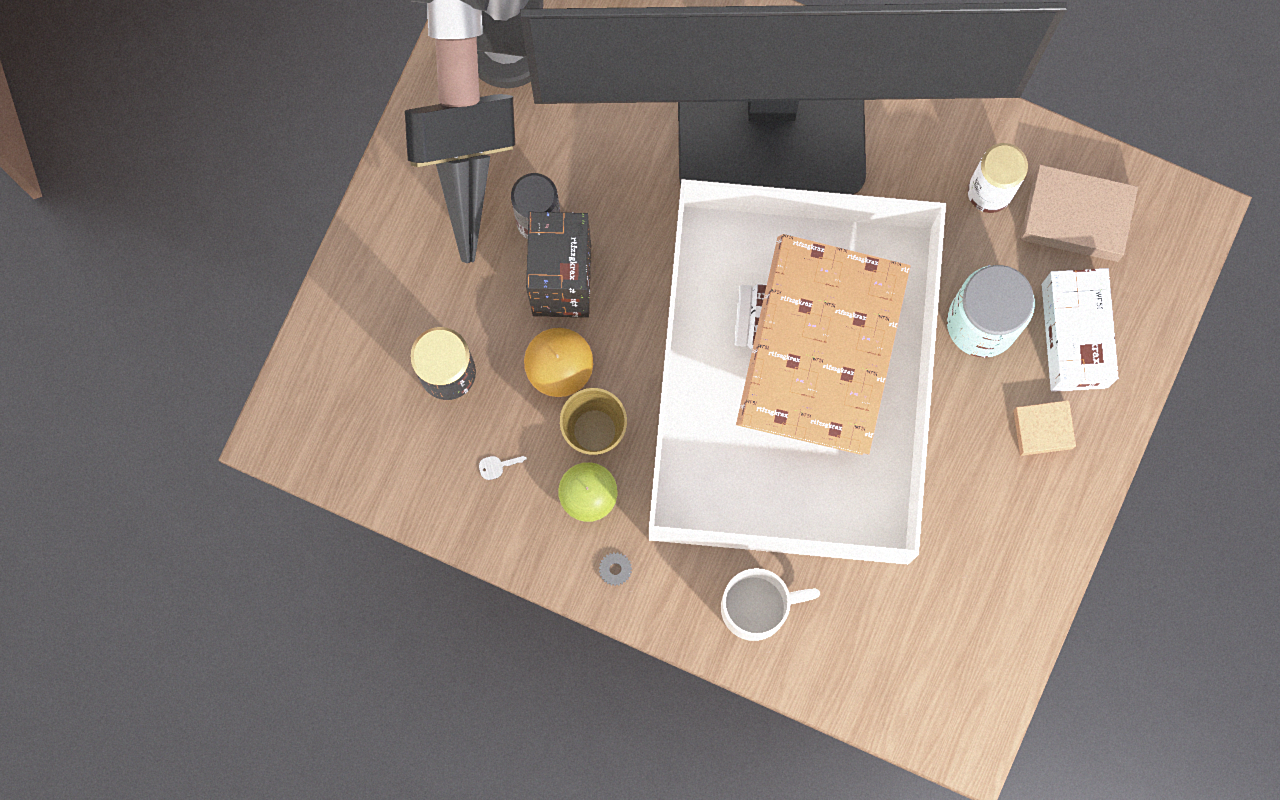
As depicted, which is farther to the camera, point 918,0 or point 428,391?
point 918,0

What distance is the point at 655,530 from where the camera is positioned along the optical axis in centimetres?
294.2

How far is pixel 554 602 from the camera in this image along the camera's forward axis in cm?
305.0

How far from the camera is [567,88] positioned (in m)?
2.93

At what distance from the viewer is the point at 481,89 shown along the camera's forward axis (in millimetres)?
3141

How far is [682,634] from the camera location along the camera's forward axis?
304.4 cm

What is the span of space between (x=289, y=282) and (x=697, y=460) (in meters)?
1.12

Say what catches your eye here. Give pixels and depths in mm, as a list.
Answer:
- box (559,264): 2932 mm
- can (443,363): 2968 mm

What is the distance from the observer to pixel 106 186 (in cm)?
401.6

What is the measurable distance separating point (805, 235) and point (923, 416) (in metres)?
0.28

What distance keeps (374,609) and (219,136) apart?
0.76 meters

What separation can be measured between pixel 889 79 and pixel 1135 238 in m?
0.40

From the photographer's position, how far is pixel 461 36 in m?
2.91

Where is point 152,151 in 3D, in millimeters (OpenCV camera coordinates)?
(-740, -377, 4024)

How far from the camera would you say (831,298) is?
298.3 centimetres

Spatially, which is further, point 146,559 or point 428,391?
point 146,559

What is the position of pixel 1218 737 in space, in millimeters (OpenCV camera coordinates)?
(849, 495, 3888)
